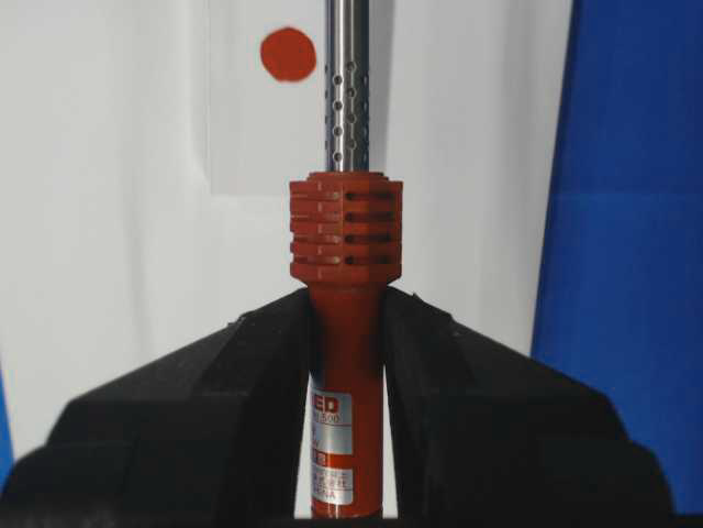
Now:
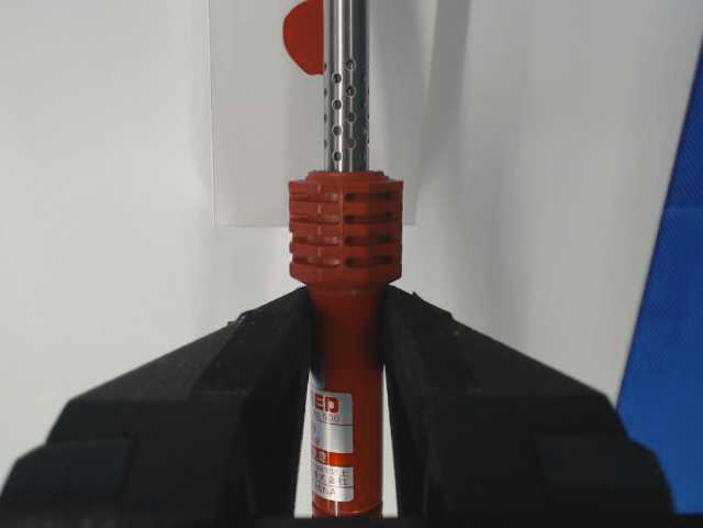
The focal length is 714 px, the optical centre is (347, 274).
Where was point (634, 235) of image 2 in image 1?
[534, 199]
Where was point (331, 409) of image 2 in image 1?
moved
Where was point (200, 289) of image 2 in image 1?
[199, 241]
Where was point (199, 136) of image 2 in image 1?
[199, 120]
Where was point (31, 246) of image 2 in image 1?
[69, 205]
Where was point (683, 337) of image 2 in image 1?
[581, 284]
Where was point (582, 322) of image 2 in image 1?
[499, 270]
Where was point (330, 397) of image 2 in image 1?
moved
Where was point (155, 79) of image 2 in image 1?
[167, 75]
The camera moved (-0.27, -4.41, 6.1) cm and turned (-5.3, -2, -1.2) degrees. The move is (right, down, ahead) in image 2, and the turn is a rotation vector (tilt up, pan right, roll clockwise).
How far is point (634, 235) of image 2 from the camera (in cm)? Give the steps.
Match in image 1: (534, 199)
Lens distortion: small
Corrected for the turn = (534, 199) rotated by (5.3, 2, 1.2) degrees = (566, 135)
Disparity in y = 135 - 235 = -100 px
Pixels from centre = 135 - 274 = -139 px
Depth = (focal length × move down - pixels from centre × move ahead) / disparity = (714 × (-4.41) - (-139) × 6.1) / (-100) = (-3148.74 - (-847.9)) / (-100) = -2300.84 / (-100) = 23.0 cm
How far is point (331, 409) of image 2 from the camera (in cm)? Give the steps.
Match in image 1: it moved, so can't triangulate
Estimated depth ≈ 15.4 cm
